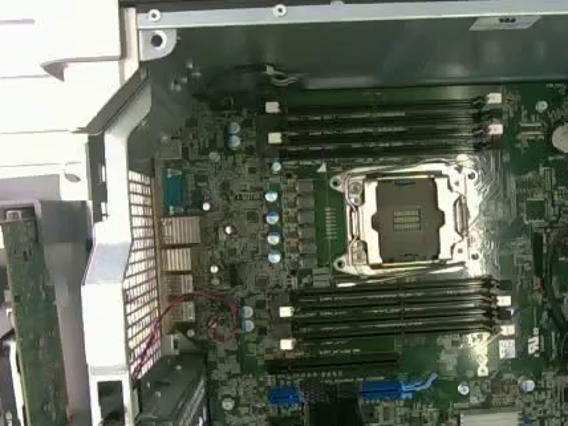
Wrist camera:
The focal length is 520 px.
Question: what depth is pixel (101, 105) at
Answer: ~21.4 cm

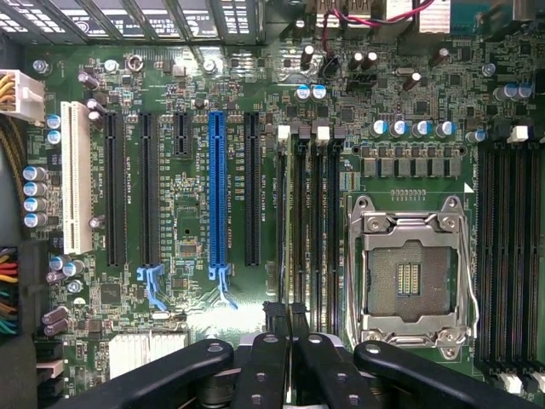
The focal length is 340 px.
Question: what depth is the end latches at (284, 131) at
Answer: ~18.7 cm

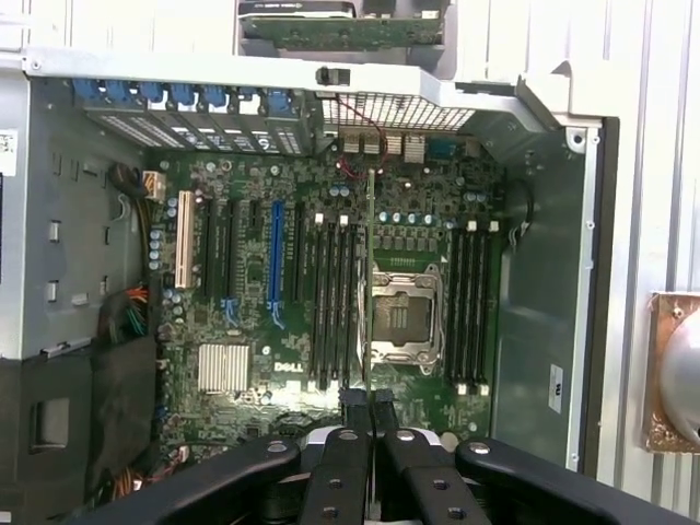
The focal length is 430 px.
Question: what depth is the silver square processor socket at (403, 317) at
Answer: ~39.8 cm

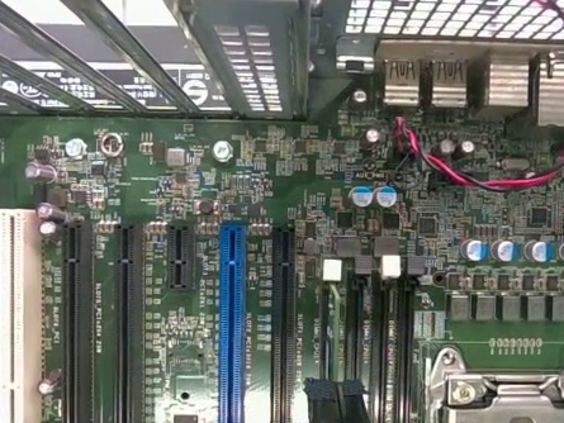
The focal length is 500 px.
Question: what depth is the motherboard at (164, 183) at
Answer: ~20.5 cm

